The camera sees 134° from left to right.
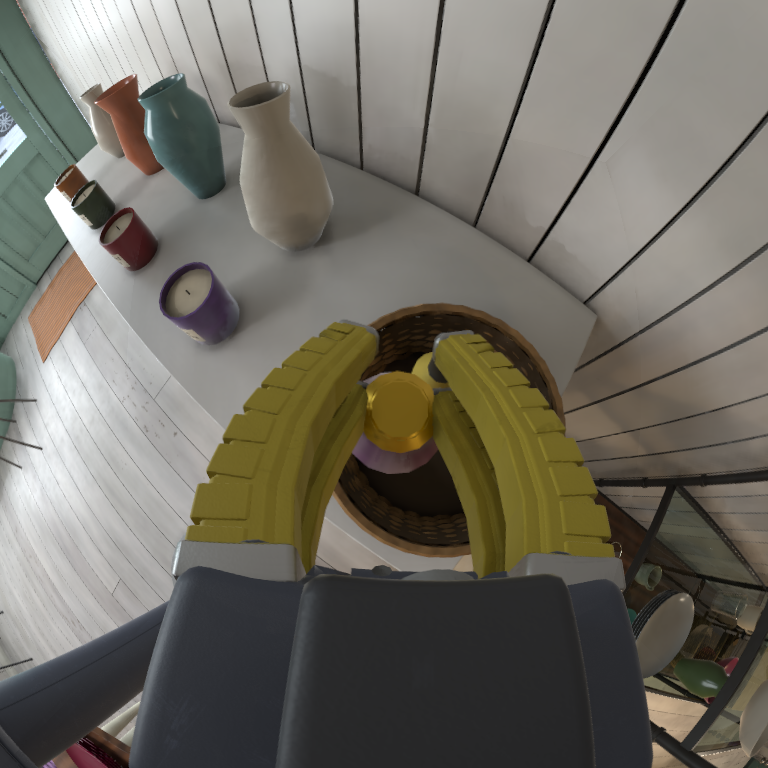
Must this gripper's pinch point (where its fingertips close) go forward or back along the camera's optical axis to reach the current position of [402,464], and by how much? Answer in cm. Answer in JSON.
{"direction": "forward", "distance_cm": 2.7}

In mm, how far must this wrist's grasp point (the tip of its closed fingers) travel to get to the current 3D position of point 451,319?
220

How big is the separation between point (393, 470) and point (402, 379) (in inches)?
2.30

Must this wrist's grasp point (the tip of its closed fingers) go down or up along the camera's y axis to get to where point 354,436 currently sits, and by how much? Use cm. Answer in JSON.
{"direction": "down", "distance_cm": 2.6}

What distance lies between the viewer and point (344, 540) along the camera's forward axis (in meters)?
1.07

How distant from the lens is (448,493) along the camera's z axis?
0.36 m

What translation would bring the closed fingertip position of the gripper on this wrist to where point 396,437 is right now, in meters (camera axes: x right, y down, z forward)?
(-0.003, 0.027, -0.006)

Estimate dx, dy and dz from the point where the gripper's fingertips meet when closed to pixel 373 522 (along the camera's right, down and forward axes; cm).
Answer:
(-1.8, 13.4, 14.2)

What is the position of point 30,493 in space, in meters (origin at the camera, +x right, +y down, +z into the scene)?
(-2.055, 0.637, 1.017)

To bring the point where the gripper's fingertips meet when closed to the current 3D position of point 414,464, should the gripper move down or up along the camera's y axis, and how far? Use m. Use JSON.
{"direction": "down", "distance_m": 0.049}

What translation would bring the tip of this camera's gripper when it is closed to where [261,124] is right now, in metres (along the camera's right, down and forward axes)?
(-0.129, -0.252, 0.089)

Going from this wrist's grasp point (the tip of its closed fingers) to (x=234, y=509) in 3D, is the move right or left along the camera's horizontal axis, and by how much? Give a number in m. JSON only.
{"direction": "left", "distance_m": 0.040}

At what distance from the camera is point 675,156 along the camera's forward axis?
17.0 cm

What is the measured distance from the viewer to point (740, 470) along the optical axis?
1.204ft

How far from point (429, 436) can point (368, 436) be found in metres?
0.03

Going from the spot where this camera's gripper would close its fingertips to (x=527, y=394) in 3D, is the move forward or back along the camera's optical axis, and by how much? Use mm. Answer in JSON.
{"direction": "back", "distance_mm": 45}

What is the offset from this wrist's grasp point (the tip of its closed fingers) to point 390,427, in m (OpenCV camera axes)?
(-0.005, 0.023, -0.006)

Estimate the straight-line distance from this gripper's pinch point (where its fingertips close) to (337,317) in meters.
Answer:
0.29

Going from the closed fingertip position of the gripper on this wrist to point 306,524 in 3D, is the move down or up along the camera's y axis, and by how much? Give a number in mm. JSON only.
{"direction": "down", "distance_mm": 47}
